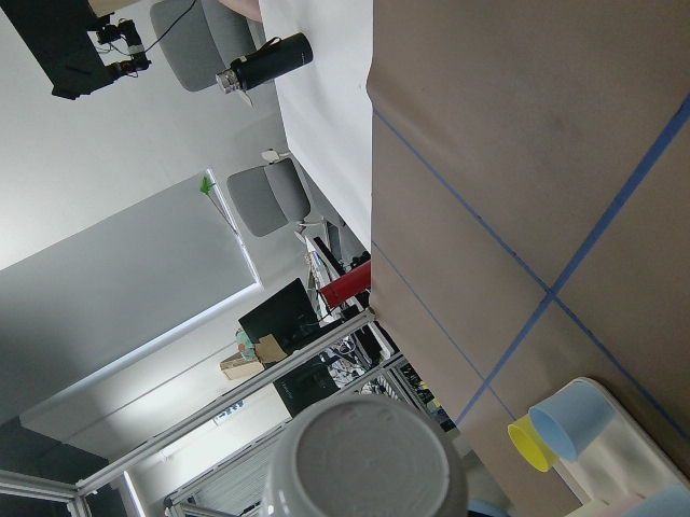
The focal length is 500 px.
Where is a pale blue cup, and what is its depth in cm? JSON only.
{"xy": [576, 414], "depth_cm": 59.9}
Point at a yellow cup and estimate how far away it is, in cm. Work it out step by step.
Position in the image: (525, 438)
Endpoints: (515, 423), (548, 469)
Size in the image = √((548 − 515)² + (469 − 423)²) = 57 px
Real size ≈ 8.0 cm
Distance = focal length × real size ÷ size in the image = 500 × 8.0 ÷ 57 = 70.2 cm
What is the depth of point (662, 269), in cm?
45.3
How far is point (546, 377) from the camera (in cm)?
75.0
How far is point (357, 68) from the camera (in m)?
1.023
